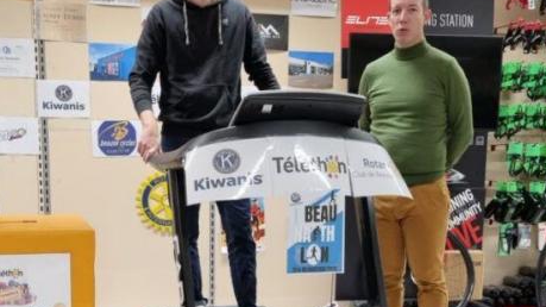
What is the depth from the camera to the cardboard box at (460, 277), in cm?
453.5
